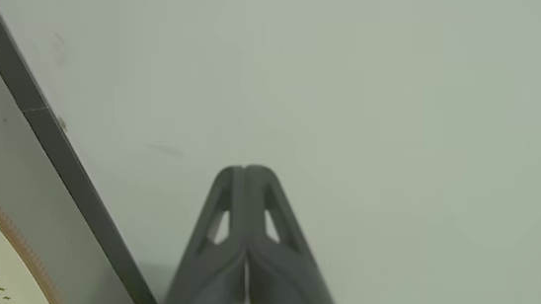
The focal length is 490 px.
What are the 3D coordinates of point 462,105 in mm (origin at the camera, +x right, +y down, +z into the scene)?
(229, -56, 578)

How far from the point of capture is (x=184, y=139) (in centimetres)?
66.8

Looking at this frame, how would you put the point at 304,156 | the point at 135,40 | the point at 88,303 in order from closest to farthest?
the point at 135,40 → the point at 304,156 → the point at 88,303

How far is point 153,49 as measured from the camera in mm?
592

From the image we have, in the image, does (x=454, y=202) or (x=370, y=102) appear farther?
(x=454, y=202)

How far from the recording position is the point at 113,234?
2.646ft

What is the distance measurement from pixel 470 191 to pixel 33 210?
598mm

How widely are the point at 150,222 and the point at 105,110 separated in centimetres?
21.2

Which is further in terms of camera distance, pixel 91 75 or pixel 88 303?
pixel 88 303

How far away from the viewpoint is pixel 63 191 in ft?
2.431

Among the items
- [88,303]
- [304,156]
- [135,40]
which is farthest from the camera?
[88,303]

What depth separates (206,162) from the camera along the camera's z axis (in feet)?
2.249

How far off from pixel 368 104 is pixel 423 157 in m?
0.105

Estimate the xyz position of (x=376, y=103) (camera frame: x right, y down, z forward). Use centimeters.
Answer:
(13.0, -6.0, 59.3)

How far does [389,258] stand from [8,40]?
0.616 m

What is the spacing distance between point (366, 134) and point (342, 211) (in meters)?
0.136

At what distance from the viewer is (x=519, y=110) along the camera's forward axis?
569 millimetres

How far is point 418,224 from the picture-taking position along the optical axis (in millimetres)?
697

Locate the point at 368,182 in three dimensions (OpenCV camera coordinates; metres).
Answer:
(0.134, 0.041, 0.666)

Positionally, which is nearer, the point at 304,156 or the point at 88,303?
the point at 304,156

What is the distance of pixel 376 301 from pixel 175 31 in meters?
0.530

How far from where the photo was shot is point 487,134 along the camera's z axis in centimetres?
59.5

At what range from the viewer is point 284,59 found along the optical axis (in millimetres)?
576
